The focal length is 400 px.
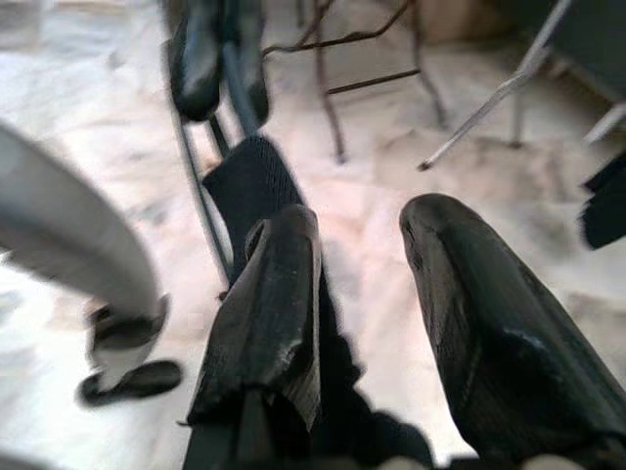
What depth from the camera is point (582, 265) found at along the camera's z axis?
1.05 metres

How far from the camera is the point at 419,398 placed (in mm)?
810

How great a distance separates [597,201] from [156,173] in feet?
3.59

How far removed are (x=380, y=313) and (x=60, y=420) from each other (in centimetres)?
66.3

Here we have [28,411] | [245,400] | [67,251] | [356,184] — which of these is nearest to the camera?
[245,400]

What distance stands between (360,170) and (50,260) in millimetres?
925

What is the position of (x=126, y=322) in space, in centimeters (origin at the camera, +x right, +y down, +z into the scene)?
(-22.8, 11.1, 47.8)

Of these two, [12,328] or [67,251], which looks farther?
[12,328]

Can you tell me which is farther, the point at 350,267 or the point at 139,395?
the point at 350,267

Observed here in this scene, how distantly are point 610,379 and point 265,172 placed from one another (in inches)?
4.51

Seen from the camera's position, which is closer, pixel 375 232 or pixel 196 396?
pixel 196 396

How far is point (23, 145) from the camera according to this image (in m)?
0.30

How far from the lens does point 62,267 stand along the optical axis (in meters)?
0.35

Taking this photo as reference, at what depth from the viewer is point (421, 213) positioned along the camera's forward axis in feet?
0.28

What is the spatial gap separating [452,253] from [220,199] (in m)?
0.11

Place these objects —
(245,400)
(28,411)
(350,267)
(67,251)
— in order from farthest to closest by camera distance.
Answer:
(350,267) → (28,411) → (67,251) → (245,400)

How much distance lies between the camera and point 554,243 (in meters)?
1.08

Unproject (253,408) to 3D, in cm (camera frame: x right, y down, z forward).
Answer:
(-1.0, 2.9, 6.4)

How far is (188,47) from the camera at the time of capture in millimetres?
132

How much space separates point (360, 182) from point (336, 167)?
0.09m

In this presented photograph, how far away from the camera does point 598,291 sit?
1008 mm

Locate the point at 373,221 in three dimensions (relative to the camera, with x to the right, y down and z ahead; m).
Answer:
(0.162, -0.027, 1.055)

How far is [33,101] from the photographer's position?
3.724ft
